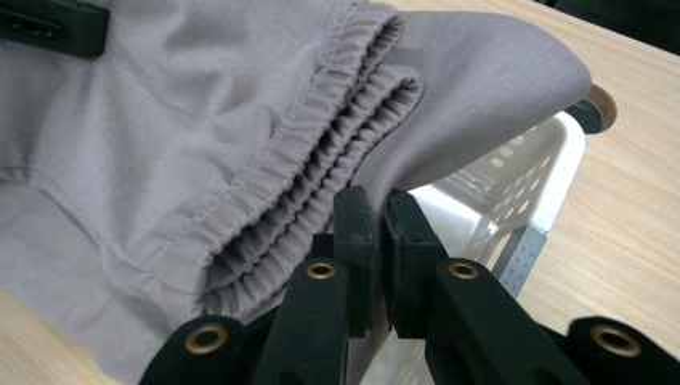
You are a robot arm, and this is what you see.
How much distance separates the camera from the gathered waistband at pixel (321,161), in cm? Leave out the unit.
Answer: 14.8
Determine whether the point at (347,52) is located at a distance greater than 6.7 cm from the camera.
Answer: Yep.
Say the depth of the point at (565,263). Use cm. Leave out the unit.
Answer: 23.7
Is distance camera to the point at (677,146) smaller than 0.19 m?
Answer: Nope.
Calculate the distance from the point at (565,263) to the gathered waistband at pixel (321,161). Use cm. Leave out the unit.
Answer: 19.5
